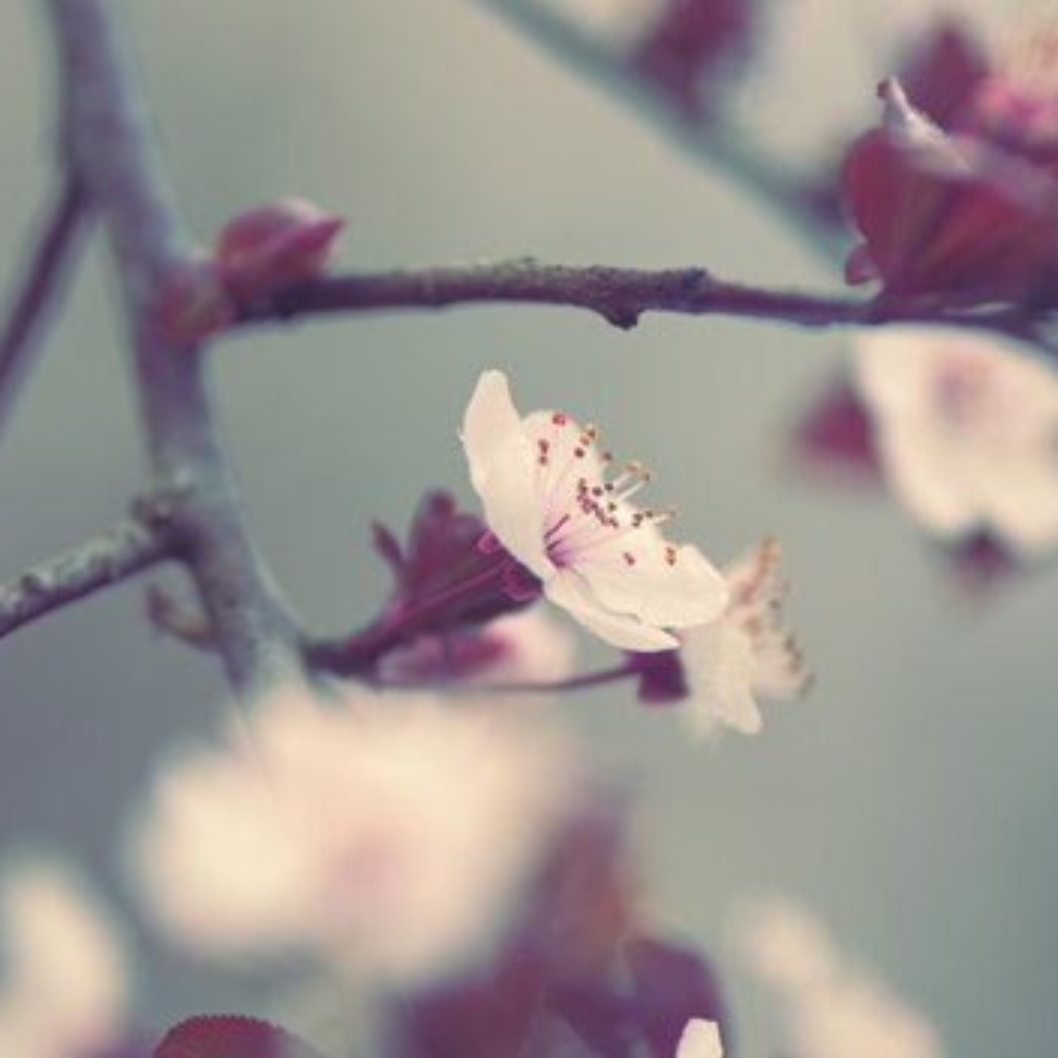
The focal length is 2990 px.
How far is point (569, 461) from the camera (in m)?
0.17
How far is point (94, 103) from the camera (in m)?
0.21
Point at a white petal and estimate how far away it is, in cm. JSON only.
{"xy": [506, 470], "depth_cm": 15.6}
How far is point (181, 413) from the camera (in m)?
0.17
